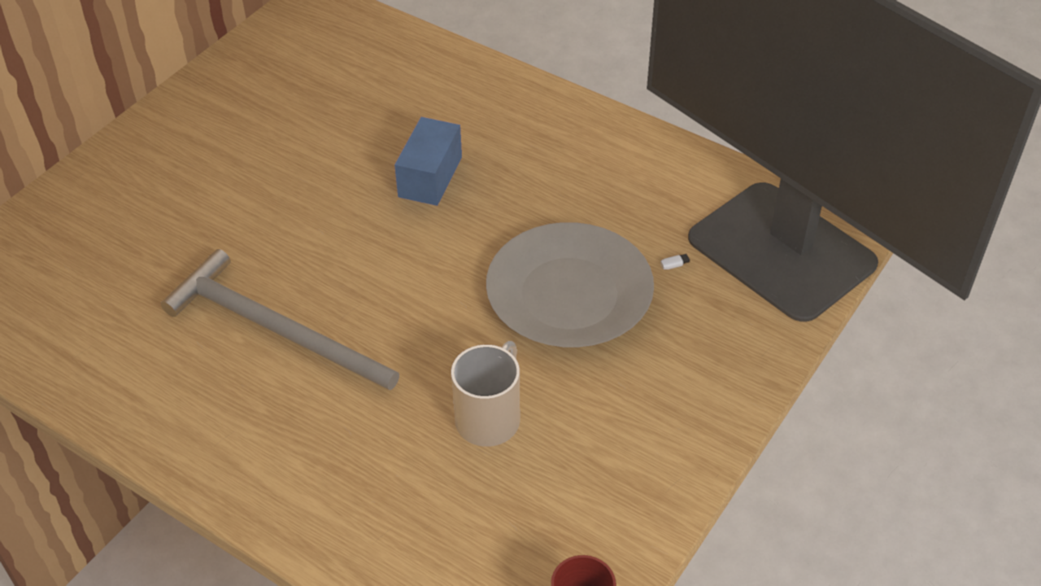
**How far back from the lens is the plate at (569, 284), in metres? Format: JSON**
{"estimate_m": 1.76}

**Tell me the distance between the camera and the mug at (486, 380). In metres, please. Format: JSON**
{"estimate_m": 1.62}

**Could you estimate how far the spot at pixel (415, 38) is from the camera, in metres? Format: JSON**
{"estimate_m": 2.12}

**Taking the spot at pixel (511, 395) as the reference, how far behind it is the plug at (674, 261) in depth, in metres? Format: JSON**
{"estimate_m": 0.24}

**I'd like to know the distance between the plate at (569, 284) and the plug at (674, 261). In metres, please. Format: JSON**
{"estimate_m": 0.15}

